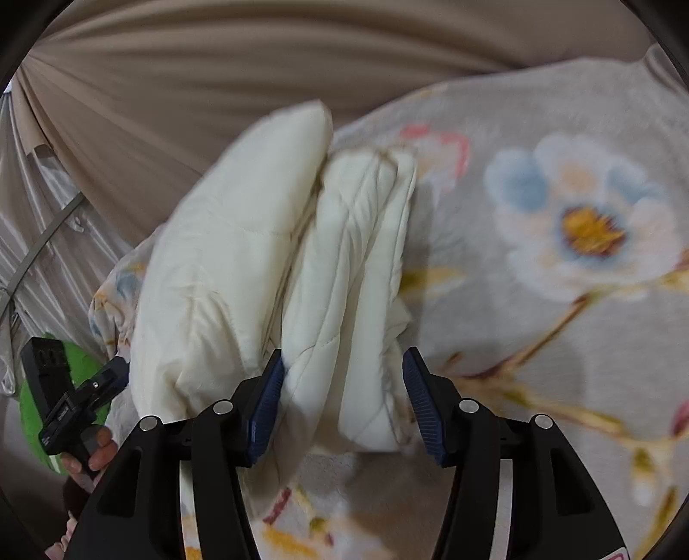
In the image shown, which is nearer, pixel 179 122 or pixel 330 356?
pixel 330 356

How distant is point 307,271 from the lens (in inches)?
4.44

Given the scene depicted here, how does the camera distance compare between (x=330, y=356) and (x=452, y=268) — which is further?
(x=452, y=268)

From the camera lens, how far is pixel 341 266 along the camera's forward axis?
4.48 inches

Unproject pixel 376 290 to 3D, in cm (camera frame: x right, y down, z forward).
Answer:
(1.6, -0.1, 12.2)

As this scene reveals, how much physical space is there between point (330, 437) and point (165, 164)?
23.19 inches

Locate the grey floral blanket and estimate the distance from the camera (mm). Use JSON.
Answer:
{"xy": [560, 258], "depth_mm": 122}

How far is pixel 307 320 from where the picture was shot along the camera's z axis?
0.347ft

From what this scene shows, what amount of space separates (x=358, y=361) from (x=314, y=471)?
0.090m

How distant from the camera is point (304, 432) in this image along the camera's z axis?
0.098 m

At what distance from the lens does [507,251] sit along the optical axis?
0.147m

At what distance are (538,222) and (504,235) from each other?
2.9 cm

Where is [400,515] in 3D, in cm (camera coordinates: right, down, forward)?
(3.0, 11.6, 10.0)

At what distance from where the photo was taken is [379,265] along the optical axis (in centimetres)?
12.7

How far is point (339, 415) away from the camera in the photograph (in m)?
0.111

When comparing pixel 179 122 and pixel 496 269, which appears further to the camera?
pixel 179 122

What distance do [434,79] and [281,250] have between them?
1.272 feet

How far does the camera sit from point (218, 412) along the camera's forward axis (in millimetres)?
72
